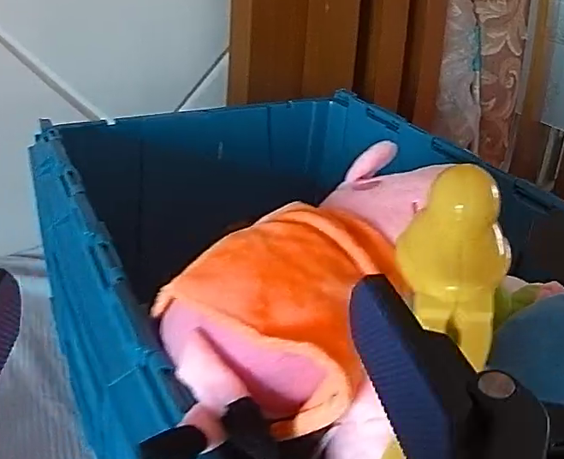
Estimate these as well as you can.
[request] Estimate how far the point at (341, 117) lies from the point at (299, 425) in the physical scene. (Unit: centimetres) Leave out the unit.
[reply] 50.9
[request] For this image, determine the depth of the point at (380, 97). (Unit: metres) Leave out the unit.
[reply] 0.942
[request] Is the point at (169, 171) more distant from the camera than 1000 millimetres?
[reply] No
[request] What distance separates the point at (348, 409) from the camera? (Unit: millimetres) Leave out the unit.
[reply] 205
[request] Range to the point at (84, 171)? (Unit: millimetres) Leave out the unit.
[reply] 539
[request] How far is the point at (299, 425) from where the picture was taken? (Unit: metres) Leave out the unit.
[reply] 0.209
